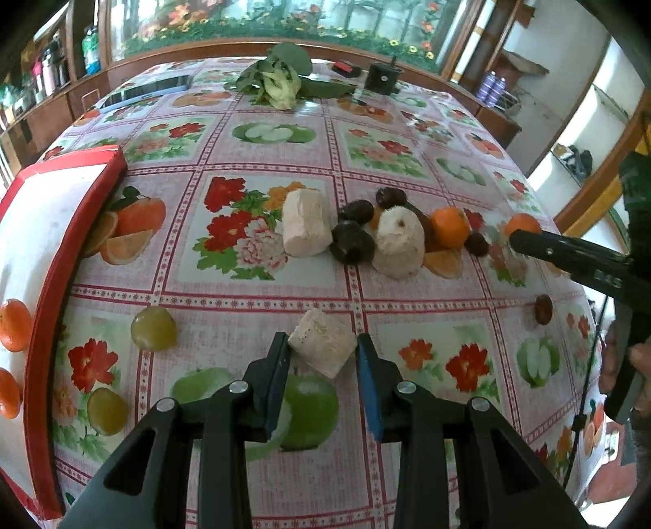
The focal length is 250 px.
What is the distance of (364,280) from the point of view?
15.6 centimetres

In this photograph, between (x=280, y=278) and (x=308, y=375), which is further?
(x=280, y=278)

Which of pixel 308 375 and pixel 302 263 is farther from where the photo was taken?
pixel 302 263

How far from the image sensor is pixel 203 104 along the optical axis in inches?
9.60

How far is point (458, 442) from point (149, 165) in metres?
0.282

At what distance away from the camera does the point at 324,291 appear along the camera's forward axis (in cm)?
14.7

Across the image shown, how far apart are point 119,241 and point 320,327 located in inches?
5.96

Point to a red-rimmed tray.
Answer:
(49,285)

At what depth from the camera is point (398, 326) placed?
145 millimetres

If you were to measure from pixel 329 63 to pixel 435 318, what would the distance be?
1.860 feet

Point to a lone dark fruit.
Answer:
[543,309]

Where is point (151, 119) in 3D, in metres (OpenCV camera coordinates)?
(-0.217, -0.196, 0.215)

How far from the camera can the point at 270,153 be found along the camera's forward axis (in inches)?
8.00

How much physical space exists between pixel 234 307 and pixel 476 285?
0.588ft

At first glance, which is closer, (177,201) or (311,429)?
(311,429)

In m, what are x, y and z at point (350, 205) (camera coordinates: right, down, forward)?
(0.019, -0.049, 0.169)

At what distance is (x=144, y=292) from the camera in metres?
0.121

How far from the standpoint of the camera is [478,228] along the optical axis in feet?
0.707

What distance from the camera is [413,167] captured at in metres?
0.241
